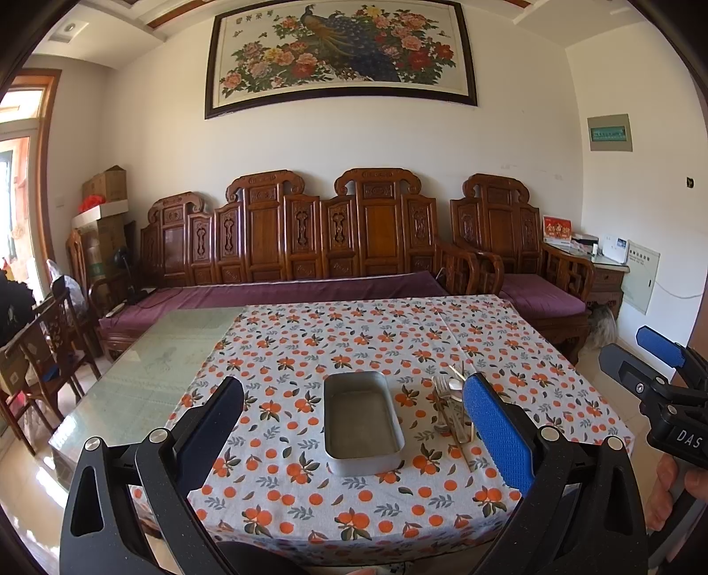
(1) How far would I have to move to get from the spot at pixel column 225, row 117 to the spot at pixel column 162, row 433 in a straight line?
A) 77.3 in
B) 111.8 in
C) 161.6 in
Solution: A
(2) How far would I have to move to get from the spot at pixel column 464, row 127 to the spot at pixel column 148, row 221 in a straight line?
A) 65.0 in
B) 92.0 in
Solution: B
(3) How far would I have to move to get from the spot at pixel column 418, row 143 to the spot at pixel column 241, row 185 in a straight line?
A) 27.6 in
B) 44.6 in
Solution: B
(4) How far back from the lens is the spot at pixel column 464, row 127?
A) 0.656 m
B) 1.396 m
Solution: B
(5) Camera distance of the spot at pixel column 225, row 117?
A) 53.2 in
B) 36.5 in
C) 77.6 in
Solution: A
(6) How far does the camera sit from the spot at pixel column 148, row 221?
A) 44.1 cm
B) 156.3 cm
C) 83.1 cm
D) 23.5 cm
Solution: B
